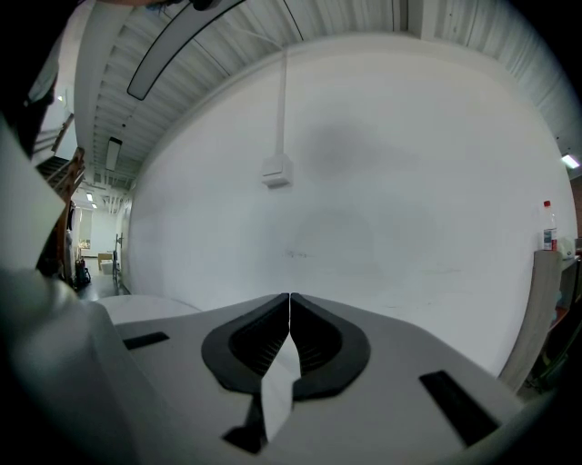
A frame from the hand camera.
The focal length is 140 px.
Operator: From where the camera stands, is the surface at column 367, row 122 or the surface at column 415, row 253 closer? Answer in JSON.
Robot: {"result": "surface at column 415, row 253"}
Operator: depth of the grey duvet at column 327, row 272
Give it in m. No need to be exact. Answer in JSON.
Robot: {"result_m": null}
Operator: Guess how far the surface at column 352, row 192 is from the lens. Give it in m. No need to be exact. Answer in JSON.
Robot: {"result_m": 0.34}
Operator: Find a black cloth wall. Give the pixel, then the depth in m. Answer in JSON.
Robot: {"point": null, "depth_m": null}
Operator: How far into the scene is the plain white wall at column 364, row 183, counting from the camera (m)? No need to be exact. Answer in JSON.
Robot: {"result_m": 0.33}
